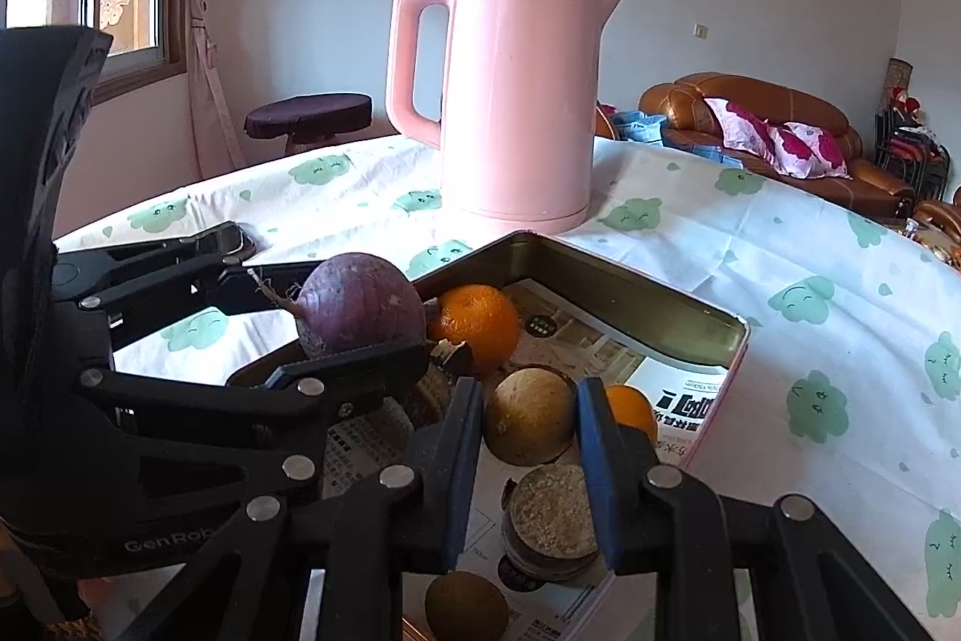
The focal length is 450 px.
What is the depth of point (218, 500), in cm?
6.2
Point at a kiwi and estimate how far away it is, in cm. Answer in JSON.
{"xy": [529, 416], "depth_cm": 10.9}
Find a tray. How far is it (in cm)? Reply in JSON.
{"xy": [622, 327], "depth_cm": 26.1}
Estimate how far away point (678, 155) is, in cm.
43.1
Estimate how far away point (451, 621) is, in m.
0.10
